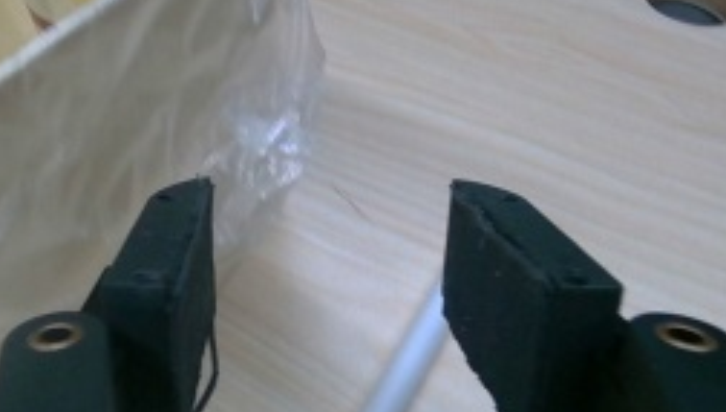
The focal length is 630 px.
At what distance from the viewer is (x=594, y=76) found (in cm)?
32.2

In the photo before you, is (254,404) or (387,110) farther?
(387,110)

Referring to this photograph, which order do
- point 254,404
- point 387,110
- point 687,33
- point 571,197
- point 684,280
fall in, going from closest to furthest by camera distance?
point 254,404 < point 684,280 < point 571,197 < point 387,110 < point 687,33

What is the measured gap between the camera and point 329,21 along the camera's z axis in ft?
1.125

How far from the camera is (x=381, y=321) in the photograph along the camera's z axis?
23.5 cm

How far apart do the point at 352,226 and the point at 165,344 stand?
0.191 m

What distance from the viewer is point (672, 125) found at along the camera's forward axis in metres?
0.304

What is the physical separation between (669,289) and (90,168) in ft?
0.702

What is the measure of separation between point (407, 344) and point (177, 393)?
0.540 feet

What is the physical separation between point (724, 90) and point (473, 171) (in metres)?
0.135

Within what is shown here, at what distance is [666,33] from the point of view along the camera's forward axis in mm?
345

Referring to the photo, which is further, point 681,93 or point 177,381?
point 681,93

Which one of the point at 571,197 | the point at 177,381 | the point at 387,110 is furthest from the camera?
the point at 387,110

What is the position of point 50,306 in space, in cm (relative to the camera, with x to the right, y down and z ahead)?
(-7.3, 2.4, 13.8)

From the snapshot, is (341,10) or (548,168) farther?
(341,10)

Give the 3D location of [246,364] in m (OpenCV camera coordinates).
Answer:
(-0.042, 0.056, 0.221)

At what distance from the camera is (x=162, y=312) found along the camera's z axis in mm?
69

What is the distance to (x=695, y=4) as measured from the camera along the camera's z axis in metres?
0.377

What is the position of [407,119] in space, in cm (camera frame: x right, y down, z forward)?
(2.0, -4.1, 29.9)

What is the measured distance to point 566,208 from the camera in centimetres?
27.1

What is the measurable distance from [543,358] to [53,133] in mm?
93

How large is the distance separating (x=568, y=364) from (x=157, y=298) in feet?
0.158

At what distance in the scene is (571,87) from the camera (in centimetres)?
31.7
